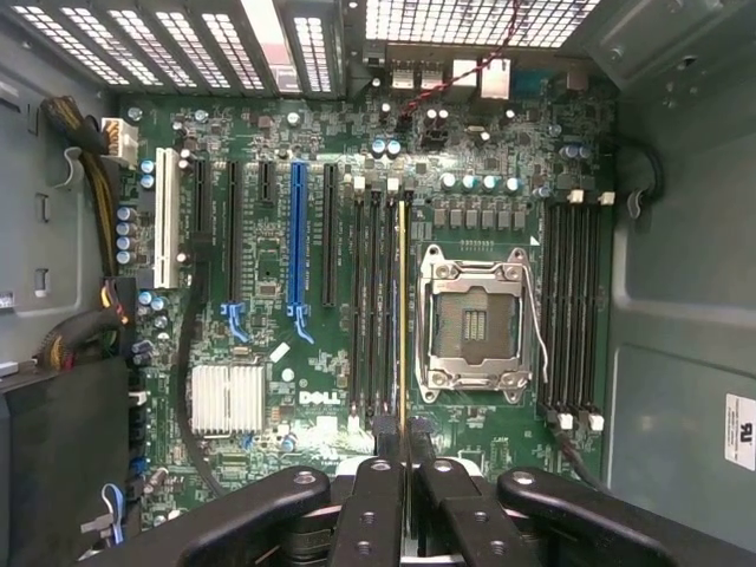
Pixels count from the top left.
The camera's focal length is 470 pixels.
<question>Would turning the camera right swing it toward or away from the silver heatsink? Format: JSON</question>
<answer>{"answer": "away from"}</answer>
<question>In a list sorted by decreasing x-coordinate, would an object exactly at the image centre come after or before the silver heatsink? Format: JSON</question>
<answer>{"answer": "before"}</answer>
